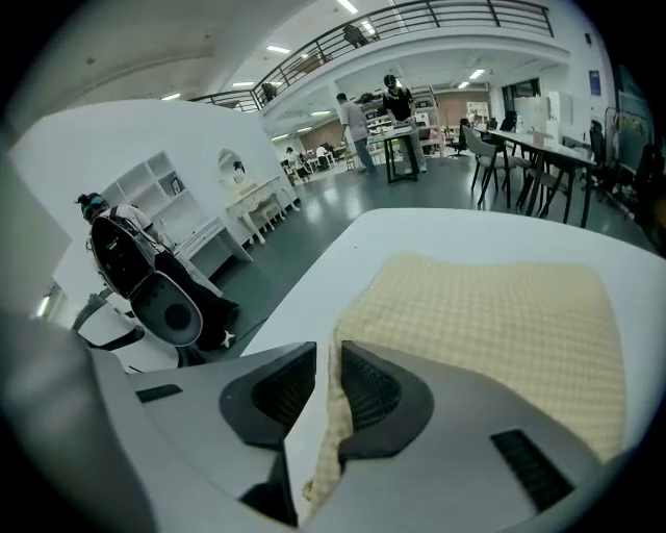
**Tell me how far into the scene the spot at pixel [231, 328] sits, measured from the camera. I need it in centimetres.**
It's 131.4 centimetres away.

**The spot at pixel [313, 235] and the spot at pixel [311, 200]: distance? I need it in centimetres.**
The distance is about 154.9 centimetres.

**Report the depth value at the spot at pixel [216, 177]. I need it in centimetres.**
Roughly 192.7 centimetres from the viewpoint.

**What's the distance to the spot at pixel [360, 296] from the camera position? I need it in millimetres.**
Maybe 174 millimetres.

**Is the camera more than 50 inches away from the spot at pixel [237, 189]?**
Yes.

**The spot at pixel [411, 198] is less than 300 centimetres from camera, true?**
Yes.

